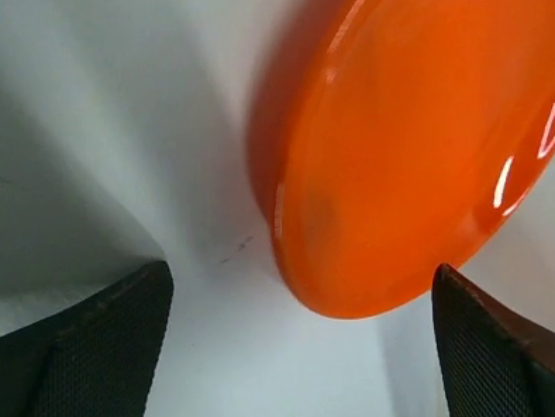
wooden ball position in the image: wooden ball not visible
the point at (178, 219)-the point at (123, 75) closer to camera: the point at (123, 75)
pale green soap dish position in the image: pale green soap dish not found
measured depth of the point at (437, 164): 0.196 meters
